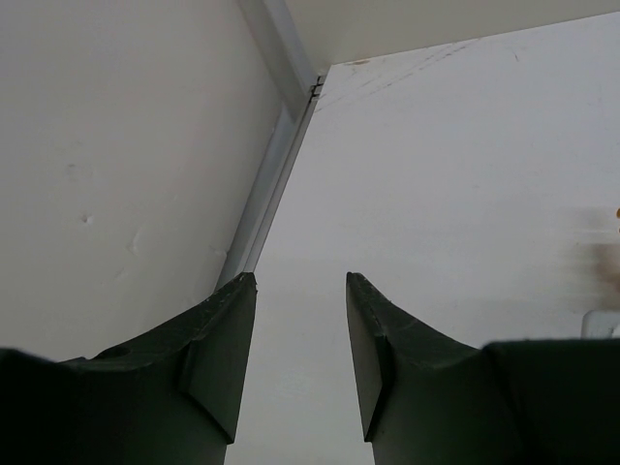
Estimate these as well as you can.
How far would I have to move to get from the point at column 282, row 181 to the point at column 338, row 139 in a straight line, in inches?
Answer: about 4.0 inches
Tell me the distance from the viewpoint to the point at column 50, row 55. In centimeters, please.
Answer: about 32.3 centimeters
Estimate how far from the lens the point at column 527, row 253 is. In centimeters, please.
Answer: about 35.8 centimeters
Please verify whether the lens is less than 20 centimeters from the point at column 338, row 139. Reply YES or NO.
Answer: NO
